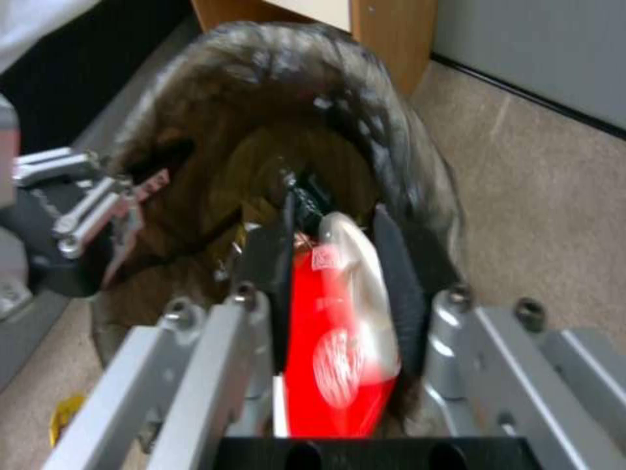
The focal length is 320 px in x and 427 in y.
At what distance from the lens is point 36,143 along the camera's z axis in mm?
449
